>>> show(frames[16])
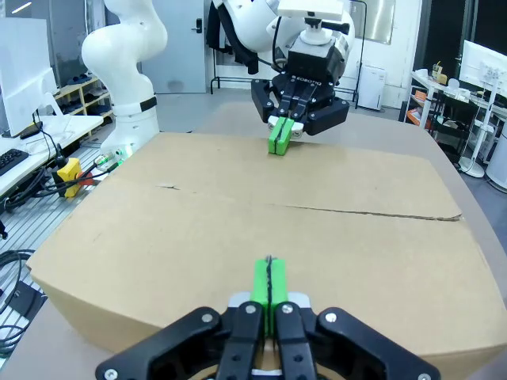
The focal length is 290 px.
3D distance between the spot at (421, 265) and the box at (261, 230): 12 centimeters
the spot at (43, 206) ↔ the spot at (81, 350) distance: 58 centimeters
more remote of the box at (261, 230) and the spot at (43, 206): The spot at (43, 206)
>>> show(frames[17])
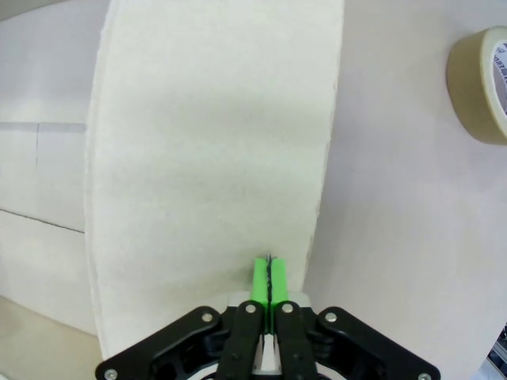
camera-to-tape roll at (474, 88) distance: 16 centimeters
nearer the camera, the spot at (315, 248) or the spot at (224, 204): The spot at (224, 204)
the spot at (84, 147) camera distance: 21 centimeters
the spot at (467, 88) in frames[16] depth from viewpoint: 222 centimeters
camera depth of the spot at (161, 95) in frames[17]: 11 centimeters
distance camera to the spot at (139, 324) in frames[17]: 13 centimeters
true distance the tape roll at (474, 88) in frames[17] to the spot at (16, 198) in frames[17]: 44 centimeters
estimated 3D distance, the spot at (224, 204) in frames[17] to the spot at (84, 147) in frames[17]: 17 centimeters
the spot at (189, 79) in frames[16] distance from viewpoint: 375 centimeters
